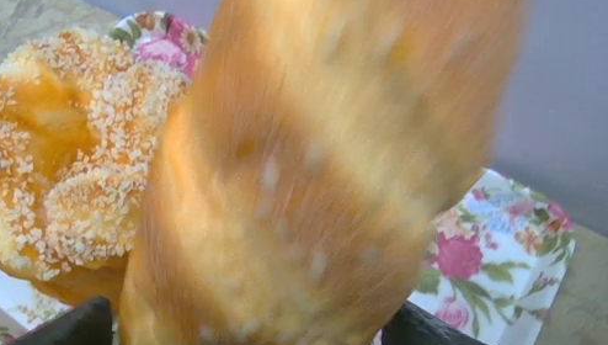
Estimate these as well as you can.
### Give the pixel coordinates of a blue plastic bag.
I can't see the blue plastic bag here.

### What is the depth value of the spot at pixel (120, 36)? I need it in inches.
14 inches or so.

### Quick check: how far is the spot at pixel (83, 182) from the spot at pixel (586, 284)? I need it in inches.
Roughly 10 inches in a straight line.

